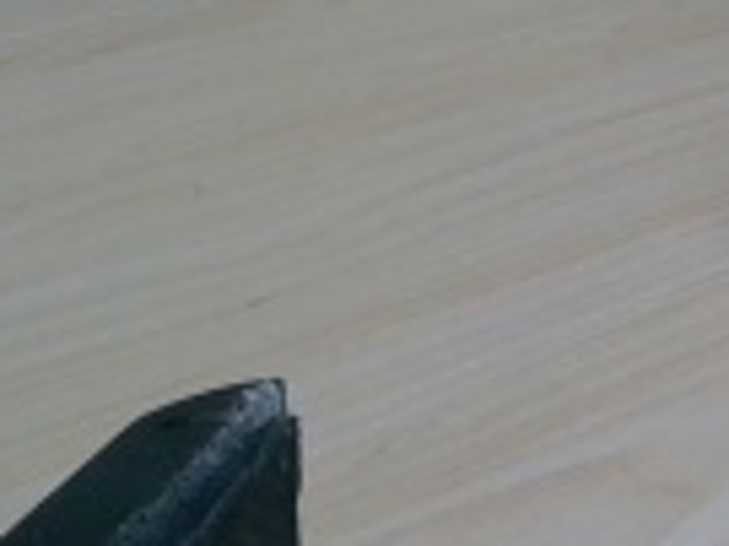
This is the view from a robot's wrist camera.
<question>Could you tell me how far apart the spot at (396, 94) and the spot at (720, 89) really are in centimeters?</question>
<answer>Estimated: 10.5 cm.</answer>
<question>Estimate how far from the lens the spot at (56, 137) is. Measure in centimeters.</question>
<answer>About 35.9 cm.</answer>
<question>Pick the nearer of the spot at (148, 543) and the spot at (602, 505).</question>
<answer>It's the spot at (148, 543).</answer>
<question>Is the spot at (531, 191) more distant from the camera than 65 cm? (yes/no)</question>
<answer>No.</answer>
<question>Estimate the distance between the camera and the spot at (396, 94). Measure in centimeters.</question>
<answer>The camera is 37.7 cm from the spot at (396, 94).</answer>
<question>Does the gap between the lens and the spot at (720, 89) exceed 20 cm? (yes/no)</question>
<answer>Yes.</answer>
